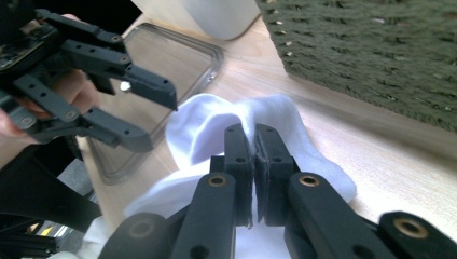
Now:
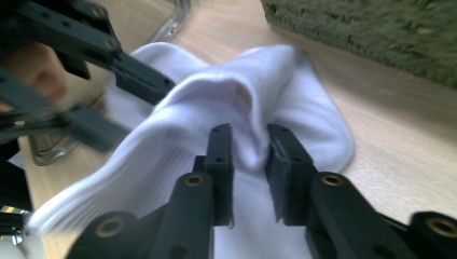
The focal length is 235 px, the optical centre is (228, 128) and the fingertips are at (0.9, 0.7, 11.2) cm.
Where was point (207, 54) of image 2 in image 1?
[239, 97]
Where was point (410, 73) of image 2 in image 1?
[392, 111]
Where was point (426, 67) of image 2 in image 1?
[402, 107]
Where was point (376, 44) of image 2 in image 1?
[366, 91]
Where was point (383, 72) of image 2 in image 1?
[374, 110]
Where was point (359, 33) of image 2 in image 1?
[353, 84]
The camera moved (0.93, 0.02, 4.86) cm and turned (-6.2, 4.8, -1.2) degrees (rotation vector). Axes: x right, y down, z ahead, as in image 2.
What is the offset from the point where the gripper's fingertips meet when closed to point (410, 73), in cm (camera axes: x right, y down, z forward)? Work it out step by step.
Match in image 1: (392, 111)
Lens distortion: small
Without the rotation = (392, 111) rotated by (6.2, -4.8, 1.2) degrees = (367, 90)
Parallax in x = 367 - 410 = -43 px
Pixels from centre = 367 - 228 = 139 px
Depth = (focal length * move right - pixels from centre * move ahead) / parallax = (235 * 0.93 - 139 * 4.86) / (-43) = (218.55 - 675.54) / (-43) = -456.99 / (-43) = 10.6 cm
Right of the camera = (x - centre x) * depth / focal length = (410 - 228) * 10.6 / 235 = 8.2 cm
Down from the camera = (y - centre y) * depth / focal length = (73 - 128) * 10.6 / 235 = -2.5 cm
From the fingertips = (right, down, depth) - fingertips = (8.2, -2.5, 10.6) - (0.9, 0.7, 11.2) = (7.3, -3.2, -0.6) cm
Would closing now pinch that exact spot? no
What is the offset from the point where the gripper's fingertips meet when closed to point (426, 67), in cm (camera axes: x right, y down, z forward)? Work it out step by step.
Match in image 1: (402, 107)
Lens distortion: small
Without the rotation = (402, 107) rotated by (6.2, -4.8, 1.2) degrees = (376, 86)
Parallax in x = 376 - 426 = -50 px
Pixels from centre = 376 - 228 = 148 px
Depth = (focal length * move right - pixels from centre * move ahead) / parallax = (235 * 0.93 - 148 * 4.86) / (-50) = (218.55 - 719.28) / (-50) = -500.73 / (-50) = 10.0 cm
Right of the camera = (x - centre x) * depth / focal length = (426 - 228) * 10.0 / 235 = 8.4 cm
Down from the camera = (y - centre y) * depth / focal length = (67 - 128) * 10.0 / 235 = -2.6 cm
From the fingertips = (right, down, depth) - fingertips = (8.4, -2.6, 10.0) - (0.9, 0.7, 11.2) = (7.5, -3.3, -1.2) cm
Would closing now pinch that exact spot? no
